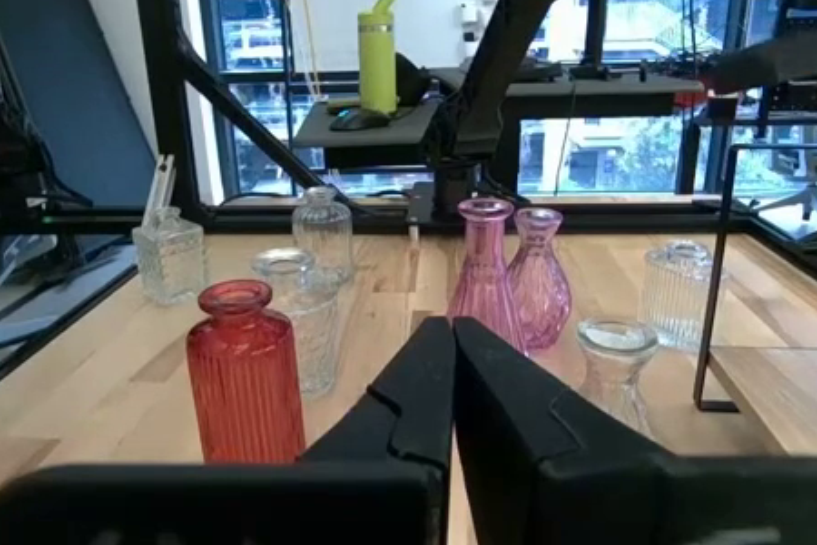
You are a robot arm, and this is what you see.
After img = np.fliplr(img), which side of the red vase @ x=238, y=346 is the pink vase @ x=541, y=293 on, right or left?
Left.
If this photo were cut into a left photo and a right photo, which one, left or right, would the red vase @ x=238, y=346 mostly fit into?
Left.
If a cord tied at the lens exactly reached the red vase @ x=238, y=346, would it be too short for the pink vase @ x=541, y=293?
Yes.
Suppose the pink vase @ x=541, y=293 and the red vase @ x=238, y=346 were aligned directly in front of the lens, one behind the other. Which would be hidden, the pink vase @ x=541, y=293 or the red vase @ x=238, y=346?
The pink vase.
